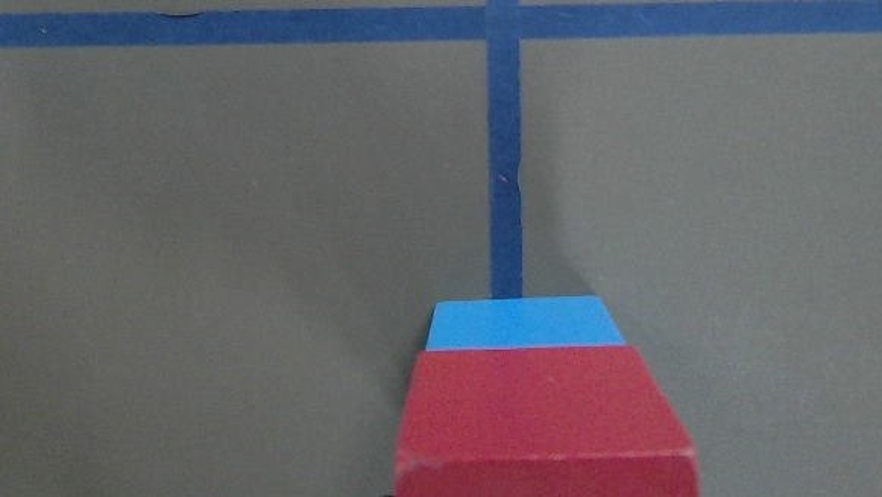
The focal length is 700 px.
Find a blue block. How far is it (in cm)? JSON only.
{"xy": [579, 319], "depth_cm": 19.1}
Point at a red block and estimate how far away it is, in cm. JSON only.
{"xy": [507, 427], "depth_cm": 12.7}
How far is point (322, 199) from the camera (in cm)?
21.4
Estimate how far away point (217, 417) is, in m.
0.220
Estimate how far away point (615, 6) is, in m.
0.209
